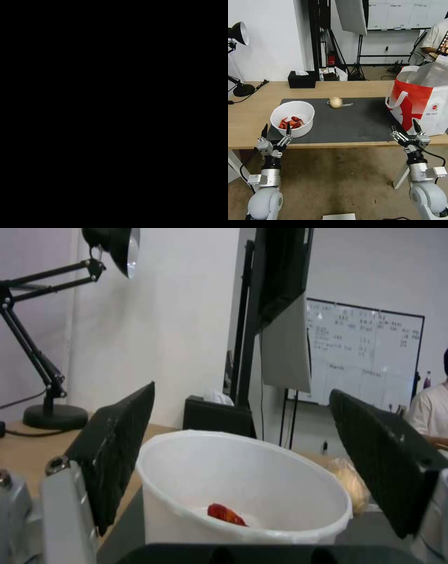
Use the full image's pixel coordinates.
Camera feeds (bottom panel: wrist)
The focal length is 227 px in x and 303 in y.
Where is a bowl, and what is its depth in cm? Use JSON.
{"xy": [243, 489], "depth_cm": 34.8}
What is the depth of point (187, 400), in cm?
65.8
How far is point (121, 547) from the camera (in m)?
0.26
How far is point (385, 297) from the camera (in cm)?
276.7
